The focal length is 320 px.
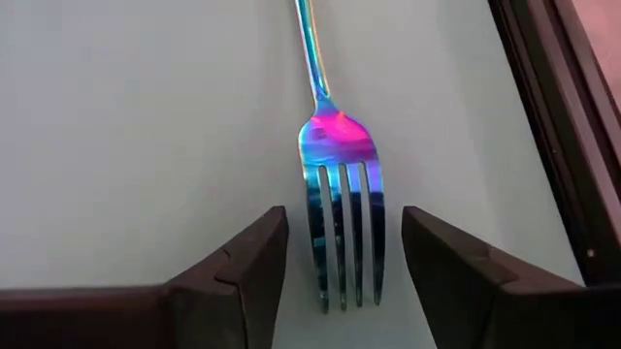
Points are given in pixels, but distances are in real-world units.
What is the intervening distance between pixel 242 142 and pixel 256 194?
0.022m

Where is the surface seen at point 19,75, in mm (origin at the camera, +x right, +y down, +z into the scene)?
(-109, -38, 117)

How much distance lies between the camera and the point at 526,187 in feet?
0.443

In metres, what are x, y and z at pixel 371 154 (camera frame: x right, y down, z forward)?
(0.021, -0.007, 0.110)

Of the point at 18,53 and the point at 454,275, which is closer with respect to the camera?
the point at 454,275

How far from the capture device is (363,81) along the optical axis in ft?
0.451

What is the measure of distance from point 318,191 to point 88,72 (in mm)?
101

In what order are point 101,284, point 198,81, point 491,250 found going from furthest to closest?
point 198,81
point 101,284
point 491,250

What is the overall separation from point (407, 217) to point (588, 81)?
0.112 metres

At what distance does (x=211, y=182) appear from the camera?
0.385 feet

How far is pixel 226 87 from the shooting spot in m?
0.128

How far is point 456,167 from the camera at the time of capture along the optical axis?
0.133m

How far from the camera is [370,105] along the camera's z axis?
0.135 metres

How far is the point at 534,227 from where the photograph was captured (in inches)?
5.14

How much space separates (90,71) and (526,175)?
18.5 cm

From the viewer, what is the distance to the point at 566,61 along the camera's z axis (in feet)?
0.459

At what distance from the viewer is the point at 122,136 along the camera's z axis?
0.383 ft

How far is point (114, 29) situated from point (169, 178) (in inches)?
2.68

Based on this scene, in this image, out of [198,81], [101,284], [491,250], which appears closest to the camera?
[491,250]

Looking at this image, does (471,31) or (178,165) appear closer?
(178,165)

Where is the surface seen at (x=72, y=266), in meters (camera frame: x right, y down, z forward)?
(-0.080, 0.030, 0.104)

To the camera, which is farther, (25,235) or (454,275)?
(25,235)

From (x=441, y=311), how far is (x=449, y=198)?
0.202ft
